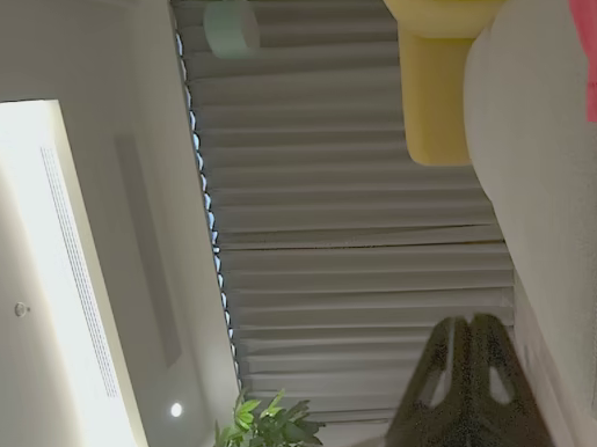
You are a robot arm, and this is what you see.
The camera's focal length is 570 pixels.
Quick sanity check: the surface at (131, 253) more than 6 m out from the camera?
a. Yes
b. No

b

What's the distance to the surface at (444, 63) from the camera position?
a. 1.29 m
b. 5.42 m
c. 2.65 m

c

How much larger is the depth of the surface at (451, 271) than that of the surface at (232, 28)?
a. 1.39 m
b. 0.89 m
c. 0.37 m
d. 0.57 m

d

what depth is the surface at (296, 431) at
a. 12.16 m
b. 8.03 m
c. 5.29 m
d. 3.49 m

d

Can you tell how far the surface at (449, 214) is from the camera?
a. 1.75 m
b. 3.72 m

b

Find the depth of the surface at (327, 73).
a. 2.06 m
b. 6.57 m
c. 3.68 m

c

